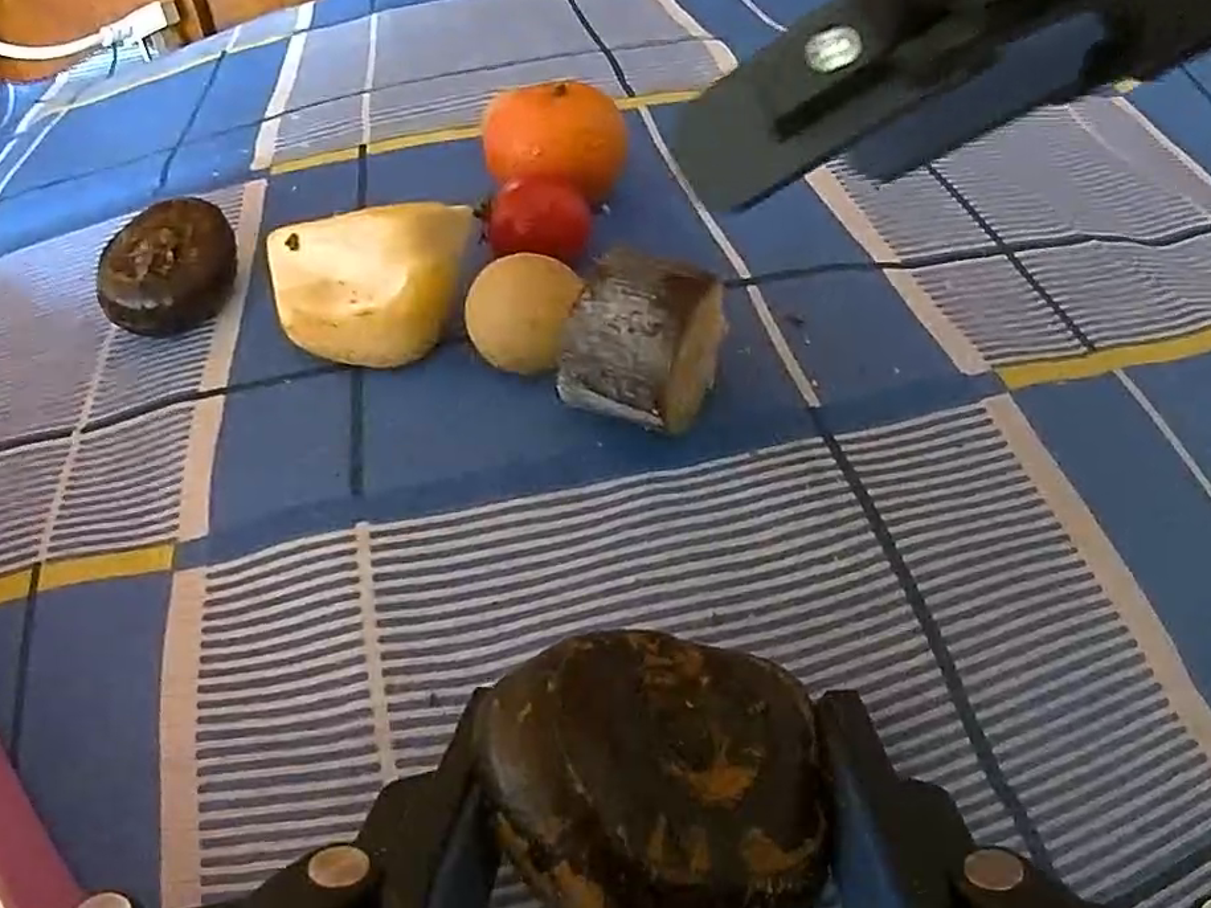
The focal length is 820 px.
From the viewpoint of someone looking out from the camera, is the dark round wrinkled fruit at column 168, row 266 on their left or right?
left
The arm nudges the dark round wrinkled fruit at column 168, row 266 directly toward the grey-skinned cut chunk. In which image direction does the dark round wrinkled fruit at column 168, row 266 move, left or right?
right
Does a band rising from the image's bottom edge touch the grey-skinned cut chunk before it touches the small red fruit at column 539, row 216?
yes
